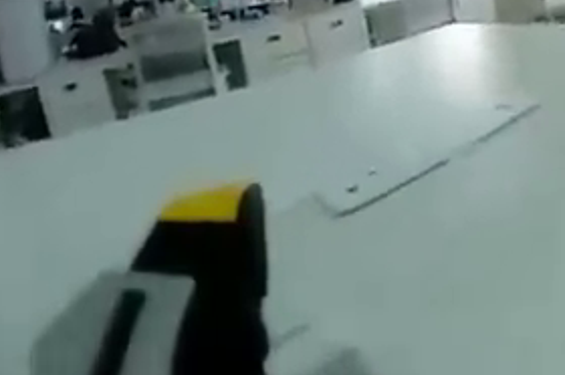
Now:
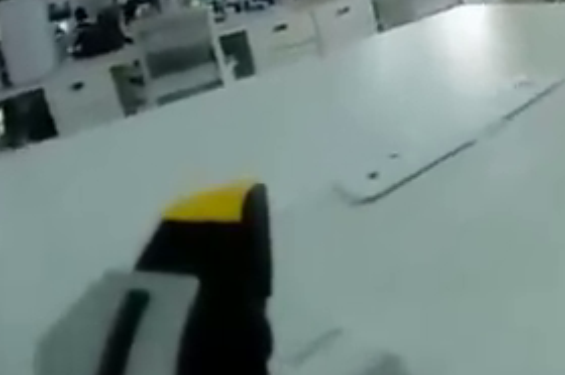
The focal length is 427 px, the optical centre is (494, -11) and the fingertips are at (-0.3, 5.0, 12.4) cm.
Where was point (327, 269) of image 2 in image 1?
[308, 272]
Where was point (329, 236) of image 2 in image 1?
[316, 243]
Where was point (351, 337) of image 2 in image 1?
[318, 332]
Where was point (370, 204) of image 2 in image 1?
[349, 216]
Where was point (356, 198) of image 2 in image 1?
[335, 210]
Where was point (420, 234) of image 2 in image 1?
[394, 245]
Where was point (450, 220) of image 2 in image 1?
[423, 233]
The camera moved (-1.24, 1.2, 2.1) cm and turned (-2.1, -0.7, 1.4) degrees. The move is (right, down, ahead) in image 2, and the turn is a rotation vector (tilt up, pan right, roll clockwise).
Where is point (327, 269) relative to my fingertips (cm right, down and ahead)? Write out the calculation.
In image 1: (308, 272)
Lens distortion: too large to triangulate
Depth by eye ≈ 21.9 cm
Right of the camera ≈ -10.9 cm
Down from the camera ≈ 18.3 cm
Offset = (right, down, depth) - fingertips = (-10.9, 18.3, 21.9) - (-0.3, 5.0, 12.4) = (-10.6, 13.3, 9.5) cm
Is that point where the fingertips would close? no
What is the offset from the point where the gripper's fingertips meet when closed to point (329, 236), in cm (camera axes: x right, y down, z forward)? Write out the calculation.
In image 1: (316, 243)
Lens distortion: too large to triangulate
Depth by eye ≈ 25.6 cm
Right of the camera ≈ -12.0 cm
Down from the camera ≈ 18.0 cm
Offset = (right, down, depth) - fingertips = (-12.0, 18.0, 25.6) - (-0.3, 5.0, 12.4) = (-11.7, 13.0, 13.2) cm
Is that point where the fingertips would close? no
